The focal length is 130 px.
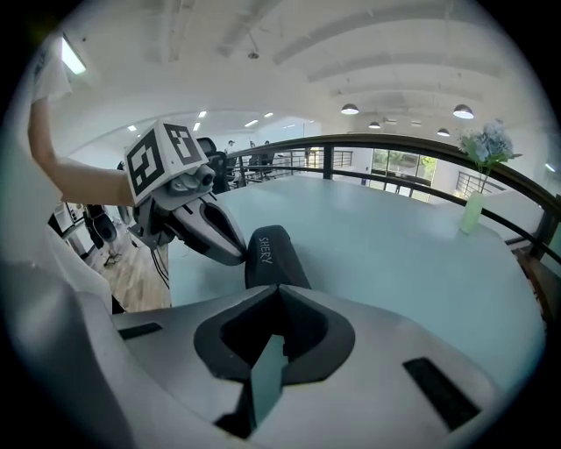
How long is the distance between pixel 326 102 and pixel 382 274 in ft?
20.25

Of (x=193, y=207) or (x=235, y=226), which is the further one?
(x=235, y=226)

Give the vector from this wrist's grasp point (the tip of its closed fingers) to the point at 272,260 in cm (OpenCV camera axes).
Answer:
(-0.2, -1.1, 2.9)

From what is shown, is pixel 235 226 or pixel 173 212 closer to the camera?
pixel 173 212

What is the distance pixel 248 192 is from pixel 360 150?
679.7 centimetres

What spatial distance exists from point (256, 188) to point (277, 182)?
0.475 ft

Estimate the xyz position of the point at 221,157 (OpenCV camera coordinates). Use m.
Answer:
(-0.580, -0.620, 1.165)

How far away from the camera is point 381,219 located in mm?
303

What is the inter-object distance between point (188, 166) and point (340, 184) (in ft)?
2.18

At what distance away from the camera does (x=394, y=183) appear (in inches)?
21.97

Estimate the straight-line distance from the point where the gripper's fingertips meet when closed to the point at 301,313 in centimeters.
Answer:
3.7

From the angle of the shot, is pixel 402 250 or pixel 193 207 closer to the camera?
pixel 193 207

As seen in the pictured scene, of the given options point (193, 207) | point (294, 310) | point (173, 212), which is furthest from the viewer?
point (193, 207)

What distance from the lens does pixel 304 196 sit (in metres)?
0.49

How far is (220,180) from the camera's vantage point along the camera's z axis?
1.28m

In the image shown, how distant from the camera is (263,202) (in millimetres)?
478

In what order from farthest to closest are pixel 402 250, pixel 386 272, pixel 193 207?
pixel 402 250 → pixel 386 272 → pixel 193 207

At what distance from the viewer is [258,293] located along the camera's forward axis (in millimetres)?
91

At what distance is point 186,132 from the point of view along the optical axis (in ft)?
0.42

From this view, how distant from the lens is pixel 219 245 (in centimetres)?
14.2

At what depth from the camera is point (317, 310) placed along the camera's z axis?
0.219 ft

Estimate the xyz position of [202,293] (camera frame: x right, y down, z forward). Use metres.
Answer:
(-0.114, 0.106, 0.162)

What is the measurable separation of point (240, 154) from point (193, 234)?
1908 millimetres

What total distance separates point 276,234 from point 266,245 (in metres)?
0.02

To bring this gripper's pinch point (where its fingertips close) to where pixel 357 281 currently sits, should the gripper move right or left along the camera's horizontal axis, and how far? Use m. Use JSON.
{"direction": "right", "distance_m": 0.117}

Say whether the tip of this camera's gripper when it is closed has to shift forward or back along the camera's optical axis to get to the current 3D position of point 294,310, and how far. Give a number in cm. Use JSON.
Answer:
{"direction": "back", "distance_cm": 2.4}

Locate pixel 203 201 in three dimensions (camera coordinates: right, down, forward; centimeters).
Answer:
(-10.3, -2.6, 16.3)
